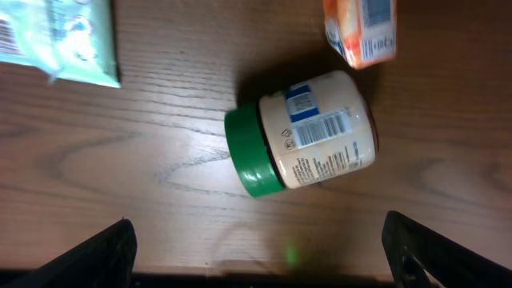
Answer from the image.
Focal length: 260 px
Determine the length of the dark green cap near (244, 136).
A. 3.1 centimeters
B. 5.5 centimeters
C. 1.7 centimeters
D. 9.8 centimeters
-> B
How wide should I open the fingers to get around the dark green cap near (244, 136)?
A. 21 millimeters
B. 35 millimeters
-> A
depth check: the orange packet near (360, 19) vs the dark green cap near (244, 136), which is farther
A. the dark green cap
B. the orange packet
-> A
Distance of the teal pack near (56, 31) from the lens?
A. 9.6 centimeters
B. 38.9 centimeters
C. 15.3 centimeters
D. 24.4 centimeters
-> C
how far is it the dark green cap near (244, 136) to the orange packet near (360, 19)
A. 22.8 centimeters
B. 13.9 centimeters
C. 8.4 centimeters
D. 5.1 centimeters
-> C
